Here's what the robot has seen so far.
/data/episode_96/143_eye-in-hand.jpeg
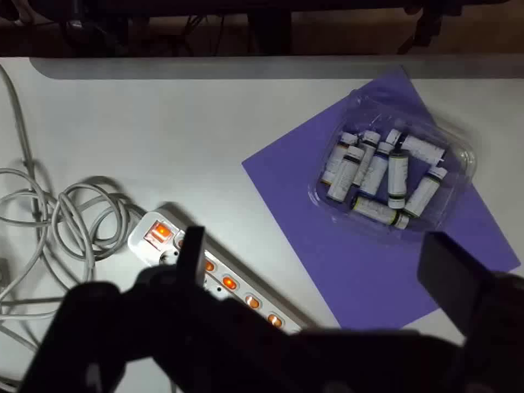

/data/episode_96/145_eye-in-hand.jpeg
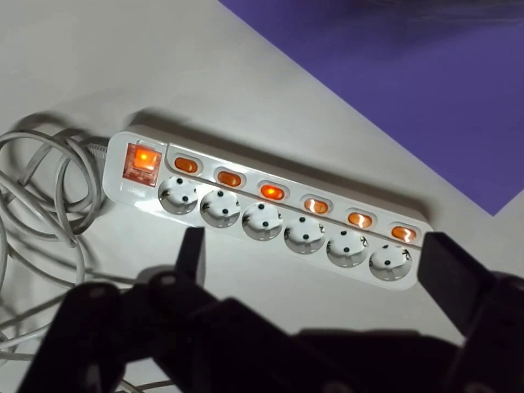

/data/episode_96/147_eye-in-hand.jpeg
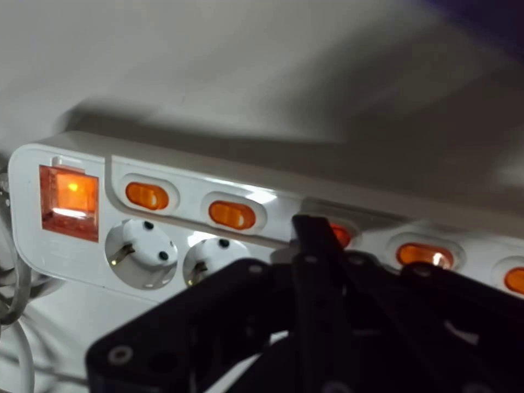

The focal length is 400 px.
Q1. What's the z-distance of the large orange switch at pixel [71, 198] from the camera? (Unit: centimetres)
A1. 19.4 centimeters, roughly.

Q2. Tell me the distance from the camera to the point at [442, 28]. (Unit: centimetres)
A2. 17.8 centimeters or so.

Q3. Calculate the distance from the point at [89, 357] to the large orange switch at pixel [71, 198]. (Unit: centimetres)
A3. approx 13.1 centimeters

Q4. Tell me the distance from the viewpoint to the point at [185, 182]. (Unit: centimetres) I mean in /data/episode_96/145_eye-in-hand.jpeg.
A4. Approximately 38.7 centimeters.

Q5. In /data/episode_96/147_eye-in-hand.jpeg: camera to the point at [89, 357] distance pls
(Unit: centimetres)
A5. Roughly 8.1 centimeters.

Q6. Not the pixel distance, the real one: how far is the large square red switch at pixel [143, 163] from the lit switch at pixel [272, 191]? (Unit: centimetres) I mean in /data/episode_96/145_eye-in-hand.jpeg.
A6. It comes to 12.2 centimeters.

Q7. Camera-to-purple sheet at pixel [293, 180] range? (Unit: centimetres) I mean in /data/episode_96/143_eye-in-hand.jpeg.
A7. Roughly 59.3 centimeters from the viewpoint.

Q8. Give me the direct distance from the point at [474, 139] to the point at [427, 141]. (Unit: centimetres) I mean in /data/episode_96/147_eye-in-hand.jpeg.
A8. My estimate is 2.0 centimeters.

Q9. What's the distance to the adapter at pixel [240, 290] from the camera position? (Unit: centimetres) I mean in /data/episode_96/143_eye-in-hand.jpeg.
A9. Around 57.7 centimeters.

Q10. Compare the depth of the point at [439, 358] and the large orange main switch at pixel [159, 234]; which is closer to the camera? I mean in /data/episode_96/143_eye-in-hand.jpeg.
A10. The point at [439, 358] is closer.

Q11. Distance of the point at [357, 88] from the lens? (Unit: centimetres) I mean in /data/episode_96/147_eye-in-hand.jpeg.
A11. Its depth is about 19.1 centimeters.

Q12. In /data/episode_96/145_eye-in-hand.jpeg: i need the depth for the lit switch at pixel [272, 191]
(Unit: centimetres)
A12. I'd estimate 37.4 centimeters.

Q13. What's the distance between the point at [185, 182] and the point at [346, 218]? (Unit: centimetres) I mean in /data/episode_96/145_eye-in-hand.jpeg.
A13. About 15.6 centimeters.

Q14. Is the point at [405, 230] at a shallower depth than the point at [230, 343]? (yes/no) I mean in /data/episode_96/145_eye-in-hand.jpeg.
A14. no

